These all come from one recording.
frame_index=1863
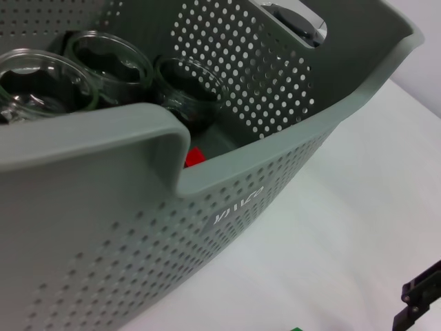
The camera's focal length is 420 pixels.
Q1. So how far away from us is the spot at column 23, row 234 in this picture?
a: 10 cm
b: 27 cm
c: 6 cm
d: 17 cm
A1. a

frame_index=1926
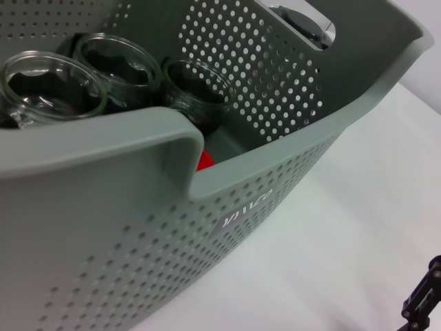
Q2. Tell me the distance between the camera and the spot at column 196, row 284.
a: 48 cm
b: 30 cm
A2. b

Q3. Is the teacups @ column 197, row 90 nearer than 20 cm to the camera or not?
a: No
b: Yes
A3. a

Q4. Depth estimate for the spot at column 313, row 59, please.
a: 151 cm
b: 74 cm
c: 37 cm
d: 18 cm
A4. c

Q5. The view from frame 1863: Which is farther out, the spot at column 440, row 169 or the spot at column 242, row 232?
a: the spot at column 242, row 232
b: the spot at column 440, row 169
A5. b

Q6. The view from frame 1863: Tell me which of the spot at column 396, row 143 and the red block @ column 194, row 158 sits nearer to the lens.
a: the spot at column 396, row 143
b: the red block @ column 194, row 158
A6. b

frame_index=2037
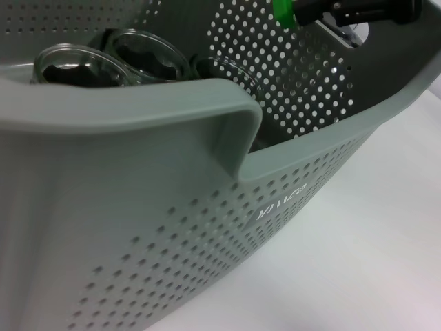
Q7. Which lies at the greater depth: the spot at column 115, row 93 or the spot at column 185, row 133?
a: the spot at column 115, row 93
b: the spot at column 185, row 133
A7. b

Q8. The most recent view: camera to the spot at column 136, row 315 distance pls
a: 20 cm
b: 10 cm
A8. a

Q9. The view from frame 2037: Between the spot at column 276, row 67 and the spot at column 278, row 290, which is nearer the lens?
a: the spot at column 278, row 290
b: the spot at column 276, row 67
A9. a

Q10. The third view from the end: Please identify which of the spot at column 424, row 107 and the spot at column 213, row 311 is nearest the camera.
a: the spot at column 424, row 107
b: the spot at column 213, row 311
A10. b

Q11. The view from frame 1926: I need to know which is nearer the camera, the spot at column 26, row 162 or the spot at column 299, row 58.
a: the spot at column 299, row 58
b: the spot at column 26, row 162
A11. b

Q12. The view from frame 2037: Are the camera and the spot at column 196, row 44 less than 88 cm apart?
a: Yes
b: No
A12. a

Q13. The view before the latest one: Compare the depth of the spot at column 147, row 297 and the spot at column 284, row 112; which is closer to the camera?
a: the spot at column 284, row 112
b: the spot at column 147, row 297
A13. b

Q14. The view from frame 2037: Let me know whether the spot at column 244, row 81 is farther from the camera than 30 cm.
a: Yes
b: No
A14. a

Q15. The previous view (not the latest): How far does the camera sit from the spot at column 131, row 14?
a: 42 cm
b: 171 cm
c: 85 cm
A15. a

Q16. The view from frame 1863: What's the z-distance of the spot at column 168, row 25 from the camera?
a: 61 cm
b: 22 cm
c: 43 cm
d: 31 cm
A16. c

